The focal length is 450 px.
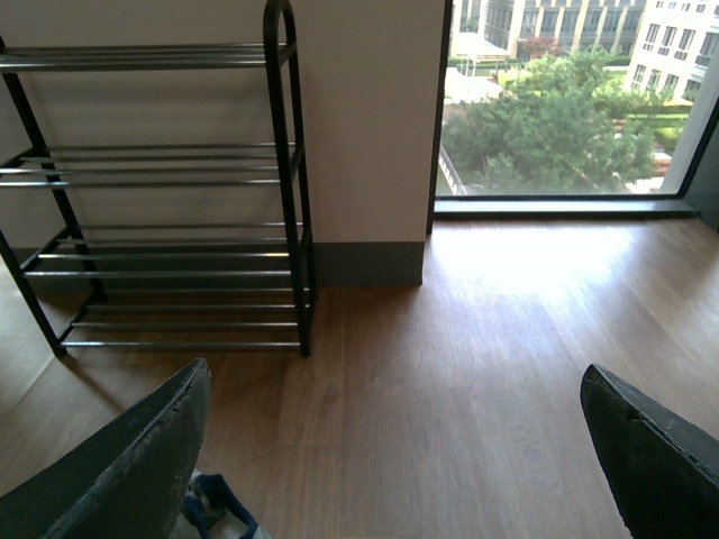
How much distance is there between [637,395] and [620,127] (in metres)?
1.496

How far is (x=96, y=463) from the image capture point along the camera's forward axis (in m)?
0.067

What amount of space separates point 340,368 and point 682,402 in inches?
23.34

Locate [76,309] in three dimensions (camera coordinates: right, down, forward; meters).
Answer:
(-0.603, 0.074, 0.946)

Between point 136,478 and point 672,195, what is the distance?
67.02 inches

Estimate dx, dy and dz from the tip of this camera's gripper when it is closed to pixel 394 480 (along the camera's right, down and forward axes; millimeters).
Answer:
(42, 273, 540)

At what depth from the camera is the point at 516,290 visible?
103.1cm

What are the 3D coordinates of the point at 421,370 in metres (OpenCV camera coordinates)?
(0.112, 0.173, 0.813)

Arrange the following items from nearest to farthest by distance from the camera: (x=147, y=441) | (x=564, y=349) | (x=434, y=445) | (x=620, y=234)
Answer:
(x=147, y=441) → (x=434, y=445) → (x=564, y=349) → (x=620, y=234)

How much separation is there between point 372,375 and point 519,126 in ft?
2.982

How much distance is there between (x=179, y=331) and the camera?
0.899 m

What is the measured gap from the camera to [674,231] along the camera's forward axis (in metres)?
1.264

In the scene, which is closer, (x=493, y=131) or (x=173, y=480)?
(x=173, y=480)

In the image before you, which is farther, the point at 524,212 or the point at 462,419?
the point at 524,212

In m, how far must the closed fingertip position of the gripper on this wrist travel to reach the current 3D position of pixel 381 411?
0.670

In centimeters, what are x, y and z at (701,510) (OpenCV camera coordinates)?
(5.3, 3.6, 6.9)

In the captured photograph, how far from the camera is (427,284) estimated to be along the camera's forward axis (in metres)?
1.044

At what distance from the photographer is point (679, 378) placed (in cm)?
80.4

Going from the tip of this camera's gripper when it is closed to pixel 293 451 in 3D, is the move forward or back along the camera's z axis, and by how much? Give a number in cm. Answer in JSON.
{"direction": "forward", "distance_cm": 57.8}

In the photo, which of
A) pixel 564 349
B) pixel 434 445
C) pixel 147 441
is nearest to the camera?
pixel 147 441

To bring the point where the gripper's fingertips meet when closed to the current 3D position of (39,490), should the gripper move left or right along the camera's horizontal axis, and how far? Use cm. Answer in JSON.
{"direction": "left", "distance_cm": 5.2}

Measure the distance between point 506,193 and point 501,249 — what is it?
1.029 feet

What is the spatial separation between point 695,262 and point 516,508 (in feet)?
2.997

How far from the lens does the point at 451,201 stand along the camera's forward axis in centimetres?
137.0

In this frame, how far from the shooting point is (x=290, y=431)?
70.8 cm

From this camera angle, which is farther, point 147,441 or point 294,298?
point 294,298

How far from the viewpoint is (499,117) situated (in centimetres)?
128.7
